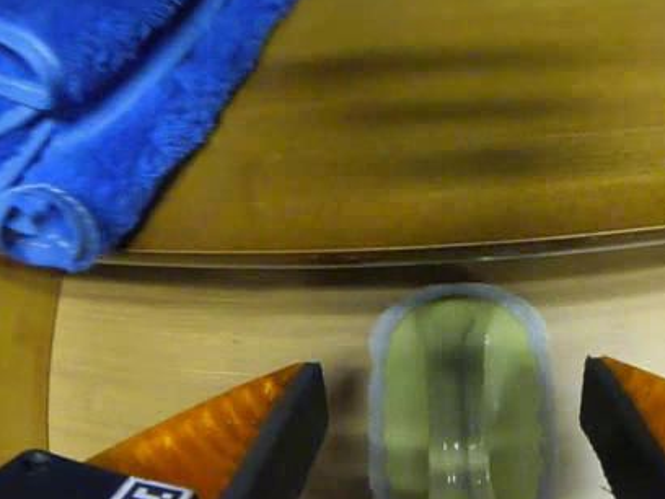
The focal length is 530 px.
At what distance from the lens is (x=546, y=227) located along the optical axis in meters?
0.113

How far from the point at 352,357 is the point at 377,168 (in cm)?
13.4

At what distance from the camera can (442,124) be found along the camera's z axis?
0.434 ft

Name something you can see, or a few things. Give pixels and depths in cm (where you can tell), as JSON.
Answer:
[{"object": "small clear glass cup", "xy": [458, 431]}, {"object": "wooden table", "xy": [572, 88], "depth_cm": 12.6}]

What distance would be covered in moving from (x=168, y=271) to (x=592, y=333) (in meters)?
0.213

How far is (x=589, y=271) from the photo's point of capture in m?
0.222

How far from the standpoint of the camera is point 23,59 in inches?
4.78

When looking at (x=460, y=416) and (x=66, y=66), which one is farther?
(x=460, y=416)

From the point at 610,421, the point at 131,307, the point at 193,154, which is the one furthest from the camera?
the point at 131,307

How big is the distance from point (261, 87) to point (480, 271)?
5.49 inches

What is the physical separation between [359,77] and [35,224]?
0.334 feet

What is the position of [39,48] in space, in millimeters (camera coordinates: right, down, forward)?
(-76, -51, 109)

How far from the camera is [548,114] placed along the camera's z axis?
125 millimetres

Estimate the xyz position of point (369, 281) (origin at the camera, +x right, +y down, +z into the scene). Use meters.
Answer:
(0.017, 0.017, 0.251)

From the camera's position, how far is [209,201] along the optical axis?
14.1 cm

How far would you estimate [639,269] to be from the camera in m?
0.214

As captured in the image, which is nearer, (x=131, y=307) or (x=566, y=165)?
(x=566, y=165)

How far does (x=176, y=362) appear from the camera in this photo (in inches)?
10.26
